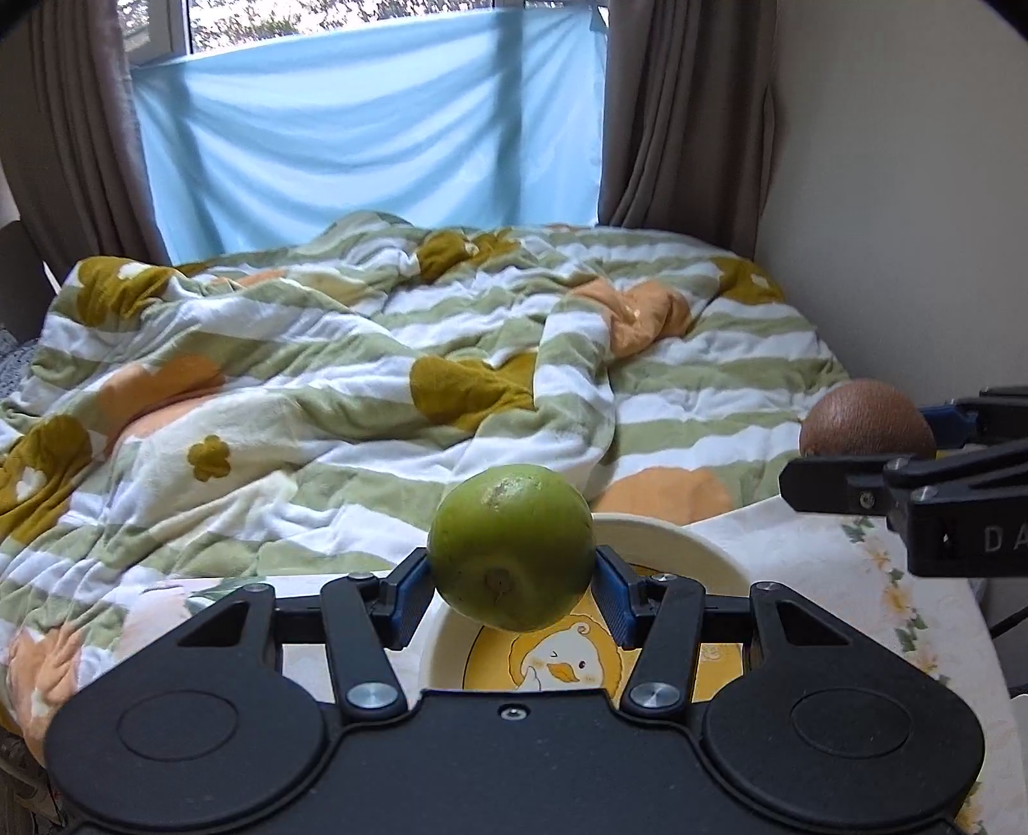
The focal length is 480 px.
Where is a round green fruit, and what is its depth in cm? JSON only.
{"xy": [511, 546], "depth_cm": 11.4}
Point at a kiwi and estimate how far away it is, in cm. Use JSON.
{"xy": [868, 418], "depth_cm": 12.0}
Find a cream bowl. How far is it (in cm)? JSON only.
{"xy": [682, 540], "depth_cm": 26.3}
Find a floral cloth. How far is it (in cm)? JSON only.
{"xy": [855, 579], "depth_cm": 27.0}
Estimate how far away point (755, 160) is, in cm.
95.5
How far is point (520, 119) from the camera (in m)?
1.063
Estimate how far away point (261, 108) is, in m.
0.888
